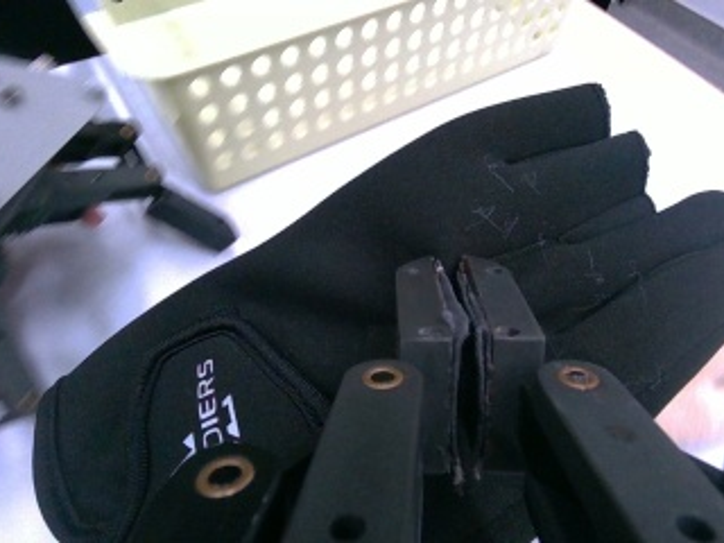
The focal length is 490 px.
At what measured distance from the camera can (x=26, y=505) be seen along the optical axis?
20.1 centimetres

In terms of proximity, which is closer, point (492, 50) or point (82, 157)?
point (82, 157)

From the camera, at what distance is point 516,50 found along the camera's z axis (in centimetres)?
32.8

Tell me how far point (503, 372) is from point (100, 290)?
23.0 centimetres

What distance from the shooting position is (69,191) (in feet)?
0.683

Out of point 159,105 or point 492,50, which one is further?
point 492,50

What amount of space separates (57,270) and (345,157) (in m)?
0.161

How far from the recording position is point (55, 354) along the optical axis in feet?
0.771

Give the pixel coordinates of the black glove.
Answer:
[358,281]

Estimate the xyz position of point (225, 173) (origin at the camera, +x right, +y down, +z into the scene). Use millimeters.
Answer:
(-74, -54, 276)

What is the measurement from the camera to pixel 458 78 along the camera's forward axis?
0.317m

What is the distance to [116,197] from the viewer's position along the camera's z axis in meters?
0.227

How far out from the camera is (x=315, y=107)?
0.899ft

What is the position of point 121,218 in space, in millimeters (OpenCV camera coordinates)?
(-128, -29, 276)

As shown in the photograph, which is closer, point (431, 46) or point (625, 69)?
point (431, 46)

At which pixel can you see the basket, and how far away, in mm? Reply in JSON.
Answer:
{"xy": [324, 78], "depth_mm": 262}

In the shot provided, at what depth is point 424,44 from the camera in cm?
28.0

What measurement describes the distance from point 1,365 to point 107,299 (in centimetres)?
7.0

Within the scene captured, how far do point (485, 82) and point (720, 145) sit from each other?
158 mm
